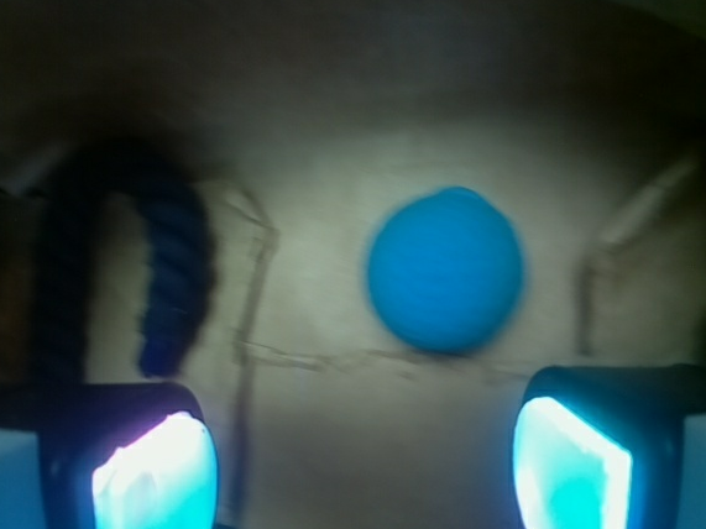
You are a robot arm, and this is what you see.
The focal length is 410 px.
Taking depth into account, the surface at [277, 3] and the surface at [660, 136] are 4.4 inches apart.
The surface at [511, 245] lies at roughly 3.7 inches from the camera.
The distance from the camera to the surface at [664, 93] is 4.3 inches.
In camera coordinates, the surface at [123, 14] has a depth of 3.6 inches.
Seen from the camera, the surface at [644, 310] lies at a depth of 4.2 inches.
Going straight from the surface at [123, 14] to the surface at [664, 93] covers 5.7 inches.
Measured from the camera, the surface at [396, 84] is 4.8 inches away.
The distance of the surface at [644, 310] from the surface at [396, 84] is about 3.7 inches.
